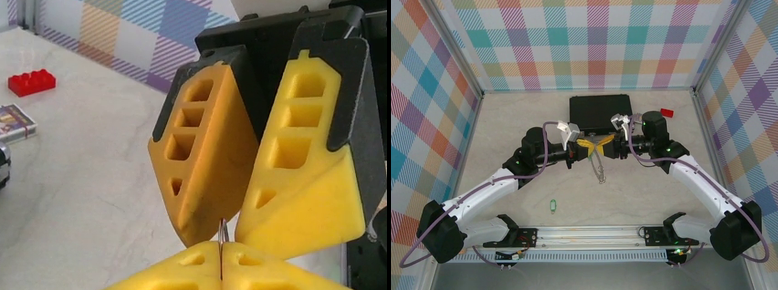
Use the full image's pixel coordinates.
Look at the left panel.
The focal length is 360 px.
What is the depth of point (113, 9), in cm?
74.1
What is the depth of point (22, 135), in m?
0.482
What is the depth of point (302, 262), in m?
0.474
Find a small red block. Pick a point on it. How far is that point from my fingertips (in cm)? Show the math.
Where the fingertips would meet: pixel (221, 263), depth ≈ 9.3 cm
Small red block: pixel (32, 81), depth ≈ 56.9 cm
Ahead = object depth − fingertip depth = 56.9 − 9.3 = 47.6 cm
Right of the fingertips ≈ -29.8 cm
Down from the fingertips ≈ -10.9 cm
Straight-line distance = √(ahead² + right² + down²) = √(47.6² + (-29.8)² + (-10.9)²) = 57.2 cm
